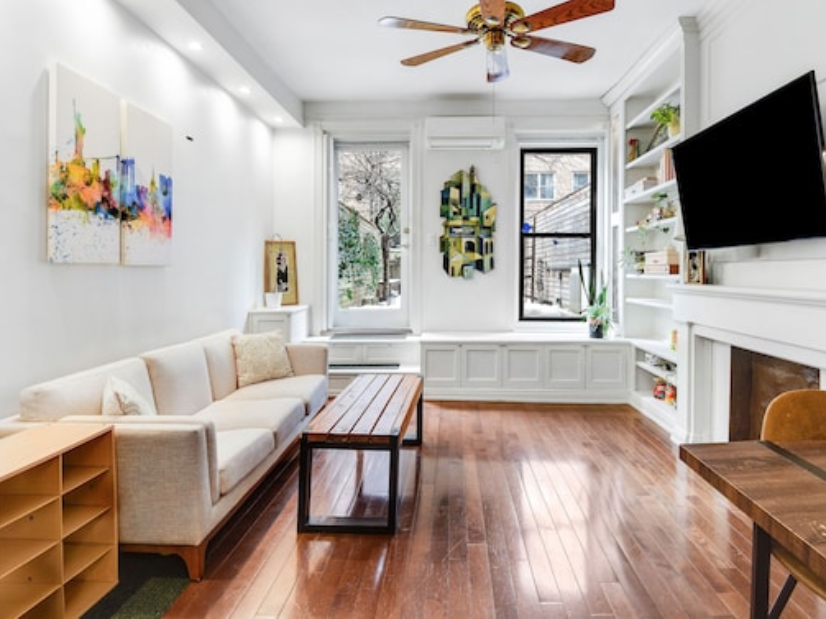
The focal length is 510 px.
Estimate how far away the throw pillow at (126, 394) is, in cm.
226.8
